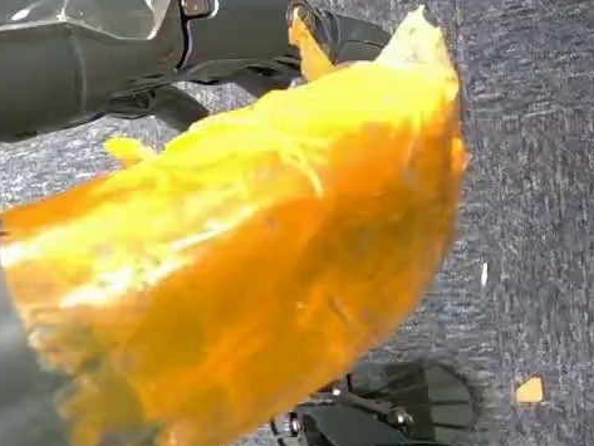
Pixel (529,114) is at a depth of 61 cm.
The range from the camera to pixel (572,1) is 61 cm.
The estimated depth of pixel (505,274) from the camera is 60 cm.
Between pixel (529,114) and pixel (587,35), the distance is 10 cm.
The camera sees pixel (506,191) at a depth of 61 cm.
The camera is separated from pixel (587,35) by 60 cm.
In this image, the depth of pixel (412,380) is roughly 61 cm.
